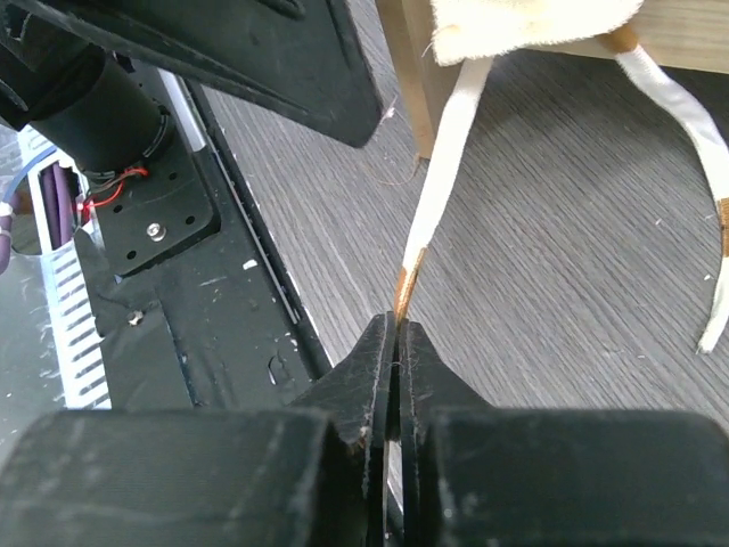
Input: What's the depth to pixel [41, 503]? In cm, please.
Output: Estimated at 3.3 cm.
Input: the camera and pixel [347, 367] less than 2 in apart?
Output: no
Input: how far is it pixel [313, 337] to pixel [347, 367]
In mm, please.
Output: Around 158 mm, point to point.
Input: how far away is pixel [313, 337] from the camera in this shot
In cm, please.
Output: Around 25.9 cm.
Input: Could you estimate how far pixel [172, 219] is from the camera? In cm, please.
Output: 30.8 cm or so.
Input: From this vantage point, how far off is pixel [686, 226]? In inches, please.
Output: Around 8.8 in.
